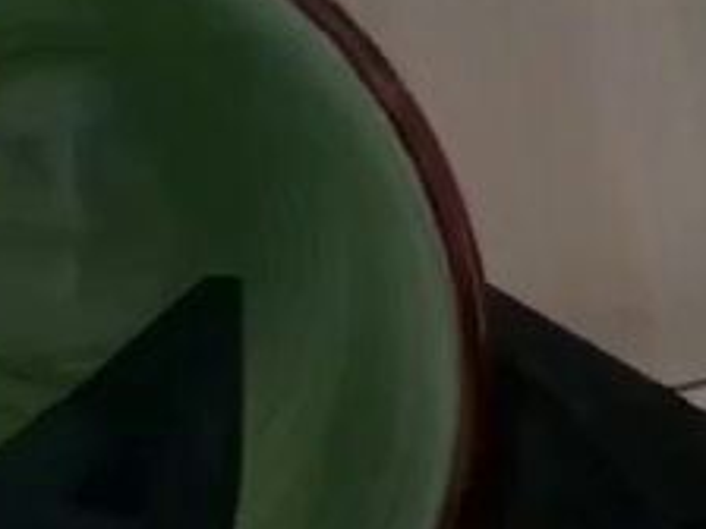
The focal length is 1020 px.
what depth is pixel (468, 524) at
I need it in inches. Just the number.
3.5
How far into the scene is pixel (644, 300), counting from the camera (inches)? Just the number.
7.7
Between pixel (152, 392) and pixel (468, 524), how far is it (inches)? Just the number.
1.2
How far does pixel (534, 14) lie from the point of view of this shot (inches)? Just the number.
7.2
Compare pixel (370, 20) with pixel (590, 392): which one is closer to the camera?
pixel (590, 392)
